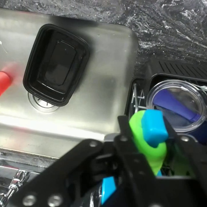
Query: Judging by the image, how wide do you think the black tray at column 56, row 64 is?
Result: 16.0 cm
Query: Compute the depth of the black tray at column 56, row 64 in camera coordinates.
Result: 65.6 cm
